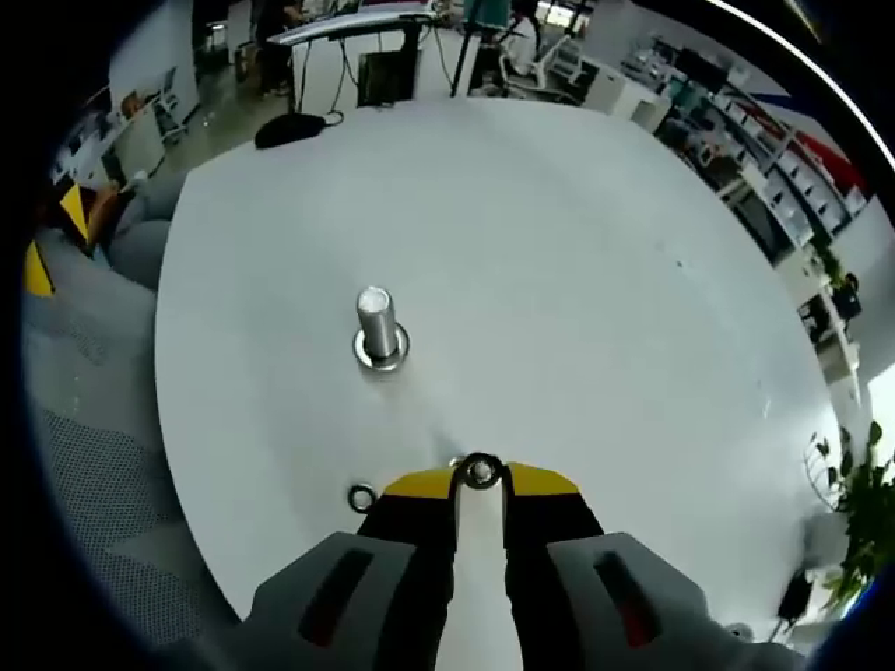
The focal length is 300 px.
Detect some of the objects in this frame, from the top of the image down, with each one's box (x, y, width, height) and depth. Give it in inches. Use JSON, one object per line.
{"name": "silver metal bolt", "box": [354, 287, 56, 85], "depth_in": 6.4}
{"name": "silver metal bolt", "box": [471, 461, 23, 21], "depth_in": 5.0}

